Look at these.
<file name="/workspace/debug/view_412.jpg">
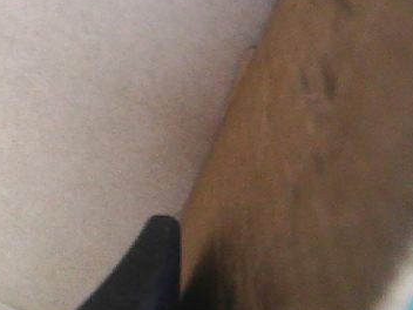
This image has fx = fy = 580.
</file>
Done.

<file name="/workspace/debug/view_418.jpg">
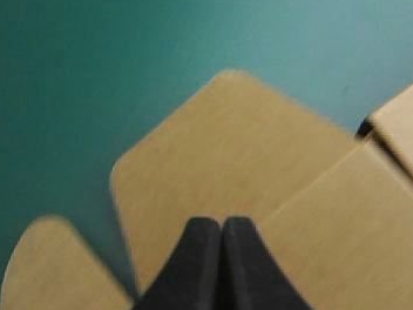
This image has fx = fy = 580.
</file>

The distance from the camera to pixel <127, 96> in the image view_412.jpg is 162mm.
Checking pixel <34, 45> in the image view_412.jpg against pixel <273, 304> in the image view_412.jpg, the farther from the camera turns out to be pixel <34, 45> in the image view_412.jpg.
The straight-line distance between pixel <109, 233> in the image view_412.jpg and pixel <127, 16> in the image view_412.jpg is 66mm.
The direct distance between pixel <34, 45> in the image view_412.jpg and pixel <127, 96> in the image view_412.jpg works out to 29mm.
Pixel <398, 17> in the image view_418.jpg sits 471mm from the camera.
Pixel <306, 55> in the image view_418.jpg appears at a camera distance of 462mm.
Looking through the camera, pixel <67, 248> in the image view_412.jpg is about 181mm away.
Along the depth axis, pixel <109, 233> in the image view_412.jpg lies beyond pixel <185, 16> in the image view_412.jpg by 25mm.
